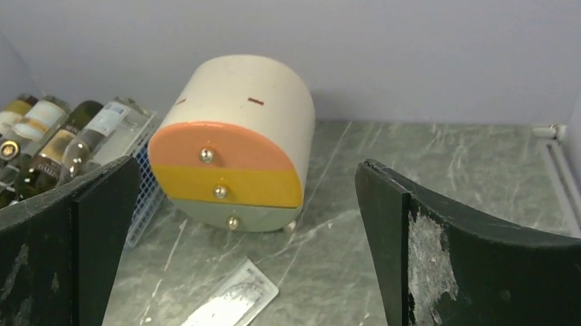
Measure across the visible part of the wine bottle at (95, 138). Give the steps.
Real size ≈ 16.1 cm
Opposite edges: (61, 165), (137, 105)
Size in the image = √((137 − 61)² + (165 − 105)²) = 97 px
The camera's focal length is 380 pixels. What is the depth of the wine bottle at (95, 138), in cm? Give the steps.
Distance from the camera = focal length × real size ÷ size in the image = 380 × 16.1 ÷ 97 = 63.1 cm
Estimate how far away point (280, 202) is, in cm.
54.4
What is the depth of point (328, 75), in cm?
73.8
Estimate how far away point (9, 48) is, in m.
0.918
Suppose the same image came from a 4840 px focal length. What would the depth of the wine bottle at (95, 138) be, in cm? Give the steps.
Distance from the camera = focal length × real size ÷ size in the image = 4840 × 16.1 ÷ 97 = 803.3 cm
